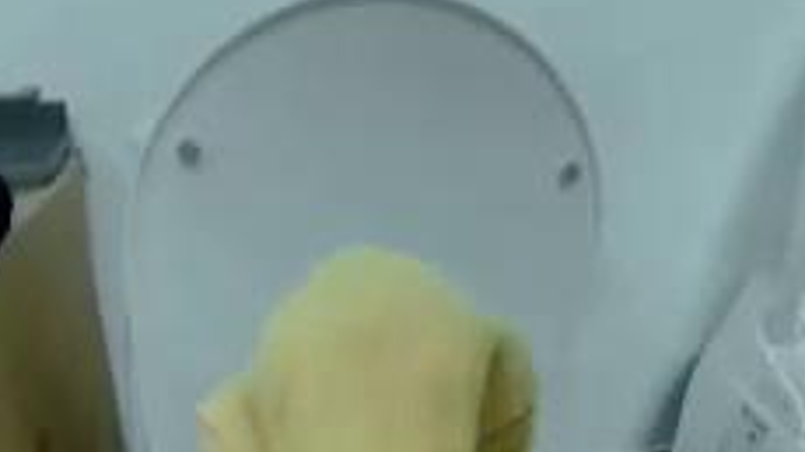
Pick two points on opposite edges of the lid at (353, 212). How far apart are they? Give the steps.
True size ≈ 34.0 cm
Opposite edges: (132, 287), (587, 134)
Size in pixels = sqrt((587 - 132)^2 + (287 - 134)^2) = 480 px
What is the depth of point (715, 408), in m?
0.730
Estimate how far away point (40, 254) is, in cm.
39.3
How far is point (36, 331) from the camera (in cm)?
38.6
